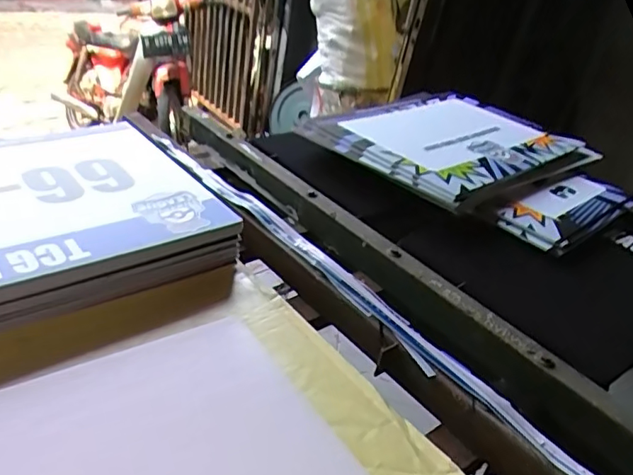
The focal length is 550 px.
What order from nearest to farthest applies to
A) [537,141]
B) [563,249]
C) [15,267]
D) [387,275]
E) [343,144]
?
[15,267] → [387,275] → [563,249] → [343,144] → [537,141]

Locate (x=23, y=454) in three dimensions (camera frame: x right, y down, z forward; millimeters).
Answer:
(-295, 219, 534)

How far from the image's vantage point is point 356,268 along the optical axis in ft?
3.10

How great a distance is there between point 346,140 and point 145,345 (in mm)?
706

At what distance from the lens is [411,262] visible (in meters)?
0.88

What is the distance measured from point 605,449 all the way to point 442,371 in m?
0.21

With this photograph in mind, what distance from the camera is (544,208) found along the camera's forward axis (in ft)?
3.75

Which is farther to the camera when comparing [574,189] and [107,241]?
[574,189]

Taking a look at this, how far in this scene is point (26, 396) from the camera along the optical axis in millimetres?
565

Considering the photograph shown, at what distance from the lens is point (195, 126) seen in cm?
123.5

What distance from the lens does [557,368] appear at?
0.73m

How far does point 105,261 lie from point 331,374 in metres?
0.33

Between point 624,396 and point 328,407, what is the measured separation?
41.5 centimetres

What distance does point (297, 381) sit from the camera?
68.7 cm

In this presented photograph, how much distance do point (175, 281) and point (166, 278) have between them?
18 mm

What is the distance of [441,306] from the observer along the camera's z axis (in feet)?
2.73

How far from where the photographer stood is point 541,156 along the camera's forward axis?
129.1 cm

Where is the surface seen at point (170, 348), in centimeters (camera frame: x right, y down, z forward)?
(-17.9, 13.6, 66.1)

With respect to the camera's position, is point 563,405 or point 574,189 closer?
point 563,405

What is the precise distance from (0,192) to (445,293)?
0.67 meters

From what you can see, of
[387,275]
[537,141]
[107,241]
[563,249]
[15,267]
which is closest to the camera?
[15,267]

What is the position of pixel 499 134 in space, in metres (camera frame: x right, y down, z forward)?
(0.441, -0.247, 1.367)

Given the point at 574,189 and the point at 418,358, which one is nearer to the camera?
the point at 418,358
